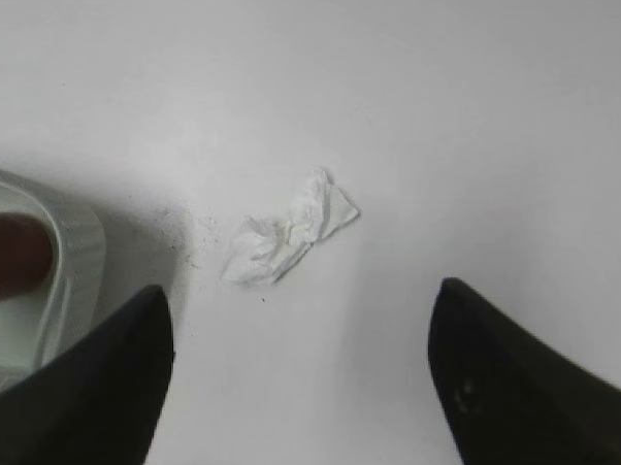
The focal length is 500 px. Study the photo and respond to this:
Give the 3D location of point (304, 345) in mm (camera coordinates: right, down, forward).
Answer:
(-4, 83, 372)

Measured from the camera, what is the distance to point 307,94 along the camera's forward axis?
366 millimetres

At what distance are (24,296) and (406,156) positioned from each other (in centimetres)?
29.5

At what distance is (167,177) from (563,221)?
28.9 cm

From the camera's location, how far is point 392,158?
1.207 ft

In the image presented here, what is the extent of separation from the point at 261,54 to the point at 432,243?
0.186 meters

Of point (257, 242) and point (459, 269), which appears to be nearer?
point (257, 242)

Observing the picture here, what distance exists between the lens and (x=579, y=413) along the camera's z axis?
0.070 metres

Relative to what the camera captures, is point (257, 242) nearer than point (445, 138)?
Yes

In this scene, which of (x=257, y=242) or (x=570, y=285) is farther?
(x=570, y=285)

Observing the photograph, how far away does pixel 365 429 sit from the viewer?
0.375 metres

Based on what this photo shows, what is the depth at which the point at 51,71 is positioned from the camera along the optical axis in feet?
1.197

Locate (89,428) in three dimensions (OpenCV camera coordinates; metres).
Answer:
(-0.033, 0.029, 0.077)

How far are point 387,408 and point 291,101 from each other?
234 millimetres

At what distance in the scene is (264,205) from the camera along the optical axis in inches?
14.46

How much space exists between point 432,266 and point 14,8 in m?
0.356

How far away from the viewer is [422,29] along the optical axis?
36.5cm

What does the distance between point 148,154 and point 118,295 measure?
10.5 centimetres

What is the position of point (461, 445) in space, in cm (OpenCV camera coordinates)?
(3.1, 4.4, 10.7)

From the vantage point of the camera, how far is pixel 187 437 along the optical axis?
374 mm

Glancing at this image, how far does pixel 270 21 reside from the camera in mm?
364
